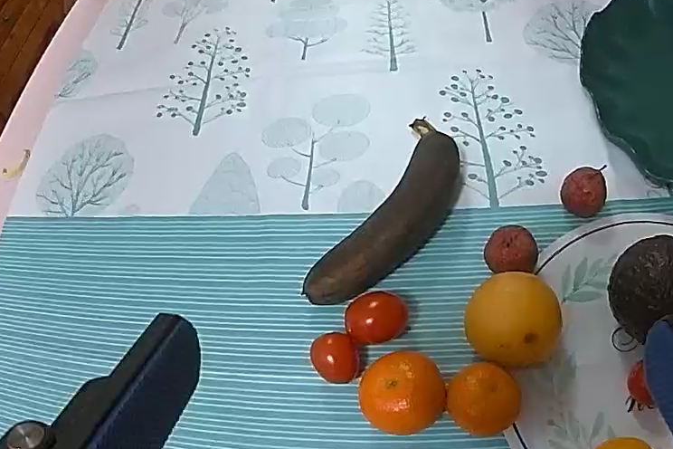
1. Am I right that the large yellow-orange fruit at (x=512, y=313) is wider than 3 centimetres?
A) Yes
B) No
A
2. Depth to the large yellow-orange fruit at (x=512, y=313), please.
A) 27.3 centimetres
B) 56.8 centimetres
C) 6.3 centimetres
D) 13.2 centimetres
A
